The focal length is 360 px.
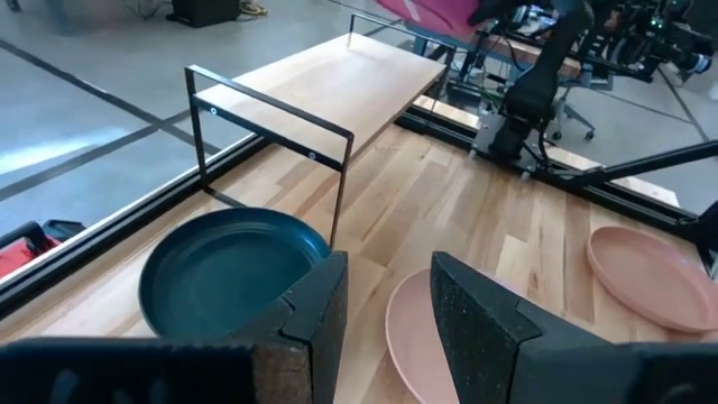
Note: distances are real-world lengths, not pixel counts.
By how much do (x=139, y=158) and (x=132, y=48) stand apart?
1.475 metres

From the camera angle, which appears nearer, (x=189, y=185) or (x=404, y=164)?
(x=189, y=185)

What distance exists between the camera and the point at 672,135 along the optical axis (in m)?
3.393

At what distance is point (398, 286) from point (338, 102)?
0.240m

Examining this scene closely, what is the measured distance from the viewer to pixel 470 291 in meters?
0.078

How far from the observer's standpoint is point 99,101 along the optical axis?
213.8 cm

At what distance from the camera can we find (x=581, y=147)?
2.803 meters

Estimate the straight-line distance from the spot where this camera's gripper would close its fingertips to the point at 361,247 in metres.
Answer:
0.378

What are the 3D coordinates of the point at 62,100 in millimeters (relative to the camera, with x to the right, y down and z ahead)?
(-1731, -605, 2077)

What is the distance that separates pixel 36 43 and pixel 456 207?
3303 mm

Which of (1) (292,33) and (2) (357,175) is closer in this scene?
(2) (357,175)

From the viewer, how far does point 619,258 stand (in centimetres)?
57.2

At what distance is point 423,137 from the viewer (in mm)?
751

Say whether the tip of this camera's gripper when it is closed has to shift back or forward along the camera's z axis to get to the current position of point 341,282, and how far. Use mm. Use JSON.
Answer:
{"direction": "back", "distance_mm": 25}

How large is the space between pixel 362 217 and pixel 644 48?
1.617m

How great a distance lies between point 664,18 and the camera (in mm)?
1393

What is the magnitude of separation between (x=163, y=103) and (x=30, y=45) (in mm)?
1164

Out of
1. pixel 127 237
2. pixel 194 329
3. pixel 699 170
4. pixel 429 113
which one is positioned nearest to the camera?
pixel 194 329

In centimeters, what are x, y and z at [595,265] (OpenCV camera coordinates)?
(34.2, 8.8, 52.7)

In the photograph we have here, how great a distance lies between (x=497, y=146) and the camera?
27.51 inches

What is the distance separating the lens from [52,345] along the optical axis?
3.5 centimetres

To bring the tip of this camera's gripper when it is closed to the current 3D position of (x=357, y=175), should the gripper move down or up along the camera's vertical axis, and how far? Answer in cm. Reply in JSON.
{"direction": "up", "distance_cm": 6.8}

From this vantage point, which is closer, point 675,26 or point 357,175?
point 357,175

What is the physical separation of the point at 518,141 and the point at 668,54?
1195mm

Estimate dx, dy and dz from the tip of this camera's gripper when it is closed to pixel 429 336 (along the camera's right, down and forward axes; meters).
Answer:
(0.065, 0.126, 0.292)

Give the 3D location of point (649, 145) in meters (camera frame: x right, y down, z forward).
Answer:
(2.478, -0.514, 3.096)

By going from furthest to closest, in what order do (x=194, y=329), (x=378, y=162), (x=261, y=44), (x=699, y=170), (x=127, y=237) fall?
(x=261, y=44) > (x=699, y=170) > (x=378, y=162) > (x=127, y=237) > (x=194, y=329)
